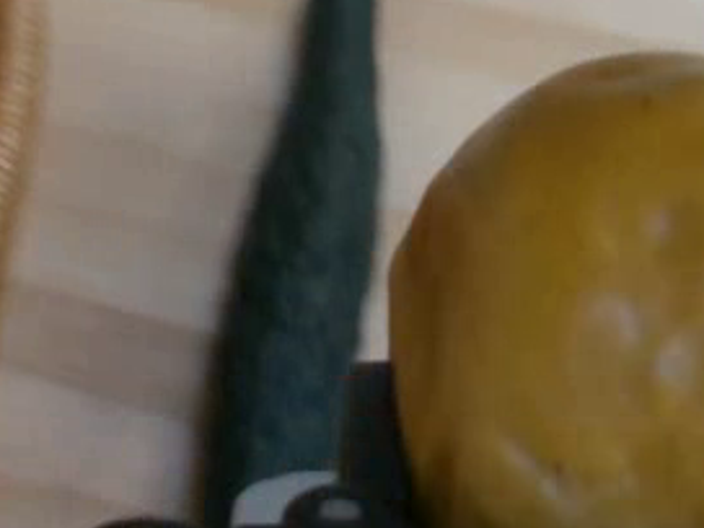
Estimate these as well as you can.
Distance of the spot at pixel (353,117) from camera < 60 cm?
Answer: Yes.
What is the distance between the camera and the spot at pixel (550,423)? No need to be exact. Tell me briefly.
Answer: Approximately 15 cm.
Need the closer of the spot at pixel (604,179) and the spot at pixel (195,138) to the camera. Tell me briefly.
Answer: the spot at pixel (604,179)
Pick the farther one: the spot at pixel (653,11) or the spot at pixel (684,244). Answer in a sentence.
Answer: The more distant is the spot at pixel (653,11).
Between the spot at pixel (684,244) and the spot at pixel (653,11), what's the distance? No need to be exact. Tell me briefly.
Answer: roughly 30 cm
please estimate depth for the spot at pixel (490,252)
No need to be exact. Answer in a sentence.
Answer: The camera is 15 cm from the spot at pixel (490,252).
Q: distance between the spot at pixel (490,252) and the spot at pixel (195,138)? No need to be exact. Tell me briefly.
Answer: About 27 cm, straight-line.
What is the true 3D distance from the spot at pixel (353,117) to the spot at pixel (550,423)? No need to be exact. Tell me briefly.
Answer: Somewhere around 25 cm.
